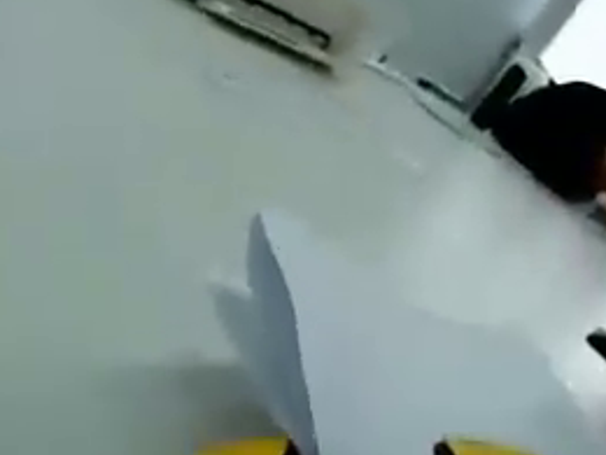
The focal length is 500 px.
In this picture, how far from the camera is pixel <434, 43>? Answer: I'd estimate 132.2 centimetres.
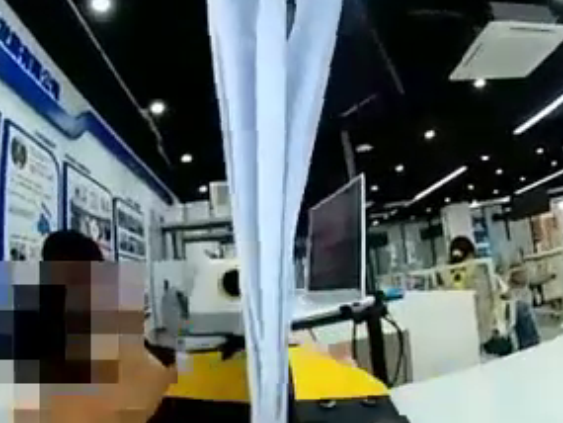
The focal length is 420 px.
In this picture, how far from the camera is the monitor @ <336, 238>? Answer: I'd estimate 93.2 centimetres.
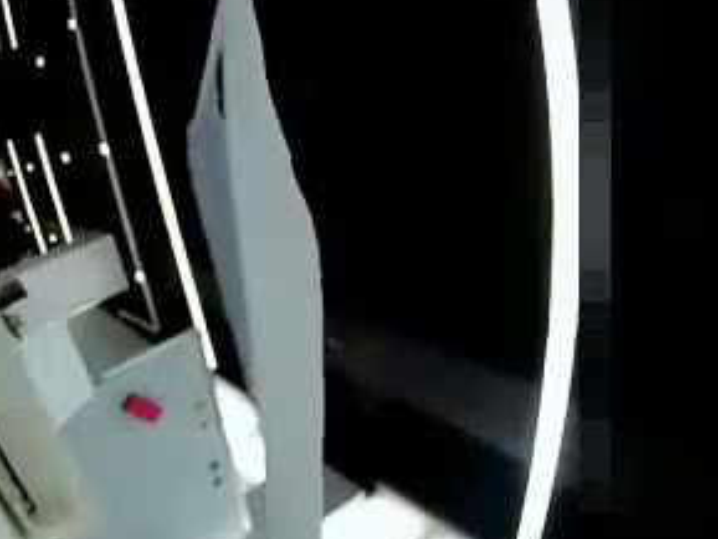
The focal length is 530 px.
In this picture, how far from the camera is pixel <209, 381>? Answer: I'd estimate 140.4 centimetres.
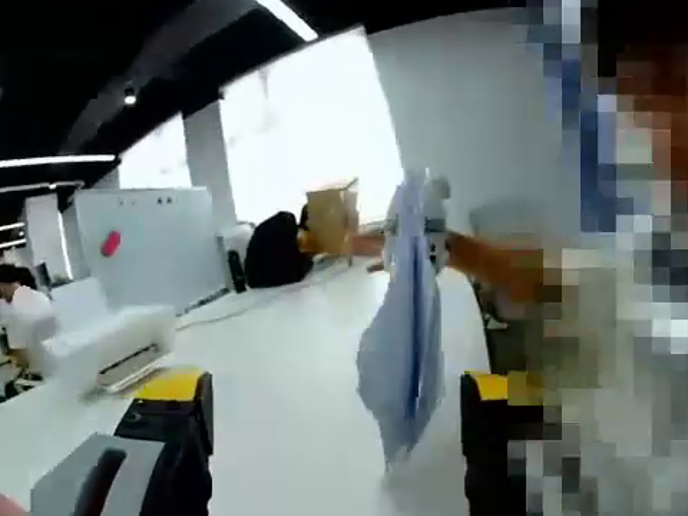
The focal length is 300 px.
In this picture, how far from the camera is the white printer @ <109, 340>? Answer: I'd estimate 61.3 centimetres.
